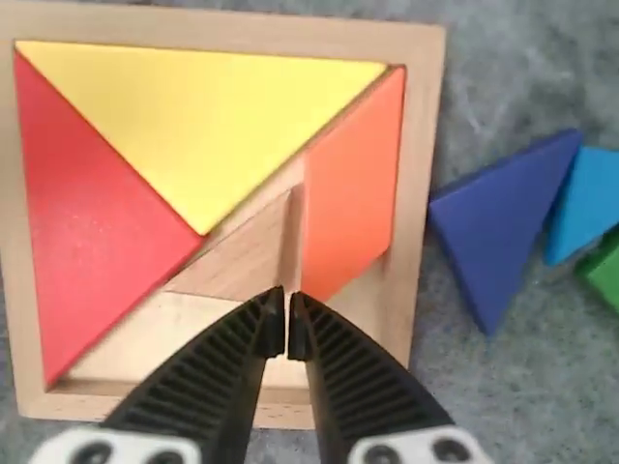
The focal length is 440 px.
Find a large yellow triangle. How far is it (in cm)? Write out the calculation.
Pixel: (209, 121)
Edges: (190, 226), (200, 51)
Span in pixels = √((200 - 190)² + (226 - 51)²) = 175 px
Actual span ≈ 4.8 cm
Depth = focal length × actual span / span in pixels = 440 × 4.8 / 175 = 12.1 cm
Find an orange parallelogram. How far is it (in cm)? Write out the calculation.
Pixel: (350, 188)
Edges: (304, 180), (394, 187)
Span in pixels = √((394 - 304)² + (187 - 180)²) = 90 px
Actual span ≈ 2.6 cm
Depth = focal length × actual span / span in pixels = 440 × 2.6 / 90 = 12.7 cm
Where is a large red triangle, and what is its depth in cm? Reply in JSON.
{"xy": [86, 227], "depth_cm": 12.8}
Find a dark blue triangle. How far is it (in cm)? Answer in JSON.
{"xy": [493, 232], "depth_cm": 12.7}
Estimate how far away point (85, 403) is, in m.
0.141
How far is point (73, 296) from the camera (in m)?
0.133
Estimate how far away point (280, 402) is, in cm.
14.3
